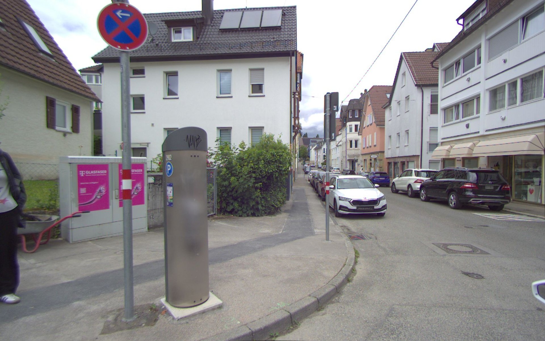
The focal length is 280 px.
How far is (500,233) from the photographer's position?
23.3ft

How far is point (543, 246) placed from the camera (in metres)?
5.86

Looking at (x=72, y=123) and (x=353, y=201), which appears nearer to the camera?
(x=353, y=201)

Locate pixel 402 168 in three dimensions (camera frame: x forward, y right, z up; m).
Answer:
(29.94, 13.69, 0.46)

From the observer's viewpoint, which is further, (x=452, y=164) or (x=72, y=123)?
(x=452, y=164)

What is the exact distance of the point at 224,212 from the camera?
927 cm

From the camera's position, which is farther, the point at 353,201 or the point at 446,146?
the point at 446,146

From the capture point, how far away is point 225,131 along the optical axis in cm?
1545

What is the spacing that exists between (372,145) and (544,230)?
110ft

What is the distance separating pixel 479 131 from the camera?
15868mm

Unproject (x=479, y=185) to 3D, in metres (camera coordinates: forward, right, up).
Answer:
(11.00, 8.06, -0.50)

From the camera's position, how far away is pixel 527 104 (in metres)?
12.7

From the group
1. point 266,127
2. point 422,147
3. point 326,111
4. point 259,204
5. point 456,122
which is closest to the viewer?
point 326,111

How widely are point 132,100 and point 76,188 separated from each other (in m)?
13.7

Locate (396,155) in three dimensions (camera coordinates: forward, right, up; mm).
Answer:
(30354, 13292, 1790)

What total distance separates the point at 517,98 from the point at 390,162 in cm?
1903

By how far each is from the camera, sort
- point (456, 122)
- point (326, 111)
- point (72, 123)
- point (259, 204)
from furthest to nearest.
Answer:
point (456, 122) > point (72, 123) > point (259, 204) > point (326, 111)

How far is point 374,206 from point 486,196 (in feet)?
17.7

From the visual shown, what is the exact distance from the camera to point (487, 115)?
15402mm

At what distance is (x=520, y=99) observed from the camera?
44.1 ft

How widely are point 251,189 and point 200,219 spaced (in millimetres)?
2314

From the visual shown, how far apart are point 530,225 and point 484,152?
761 centimetres

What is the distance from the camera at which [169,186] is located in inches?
115
